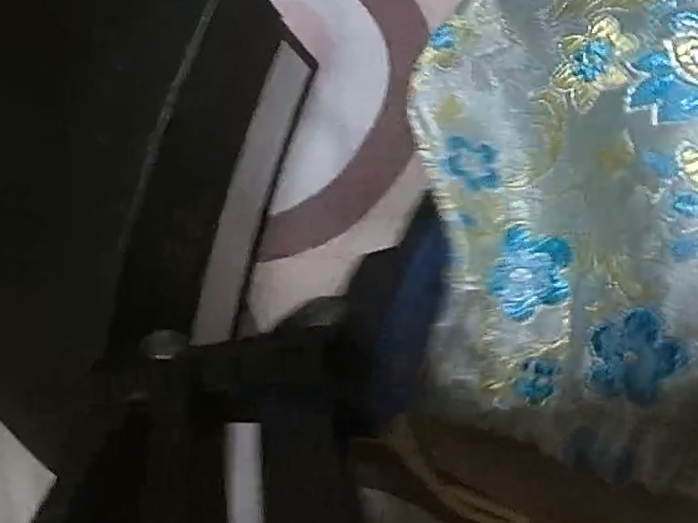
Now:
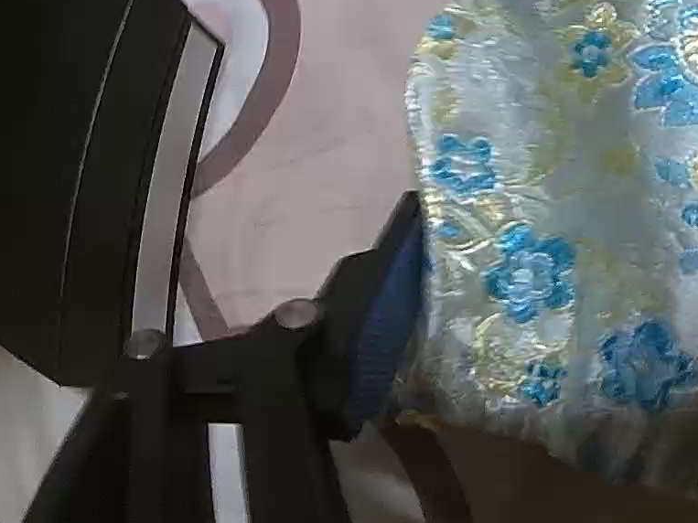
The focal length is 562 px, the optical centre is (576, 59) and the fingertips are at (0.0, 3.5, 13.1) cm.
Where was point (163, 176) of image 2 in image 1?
[232, 222]
